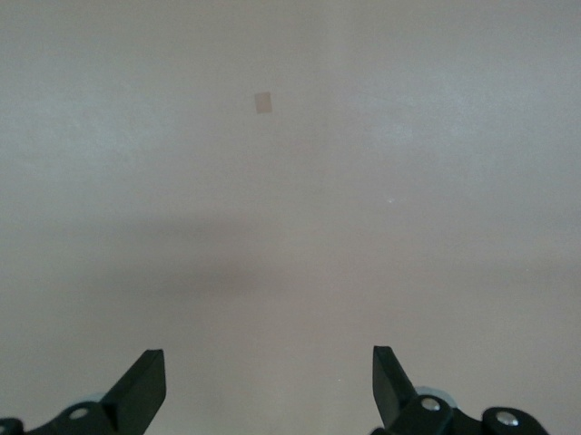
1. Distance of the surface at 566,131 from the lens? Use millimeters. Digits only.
515
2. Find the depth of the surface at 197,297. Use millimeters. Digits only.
588
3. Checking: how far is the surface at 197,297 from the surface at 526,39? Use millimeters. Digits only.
632
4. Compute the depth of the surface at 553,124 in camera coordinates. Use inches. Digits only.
20.3
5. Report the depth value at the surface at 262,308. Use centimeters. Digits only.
58.6
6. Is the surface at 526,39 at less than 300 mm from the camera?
No
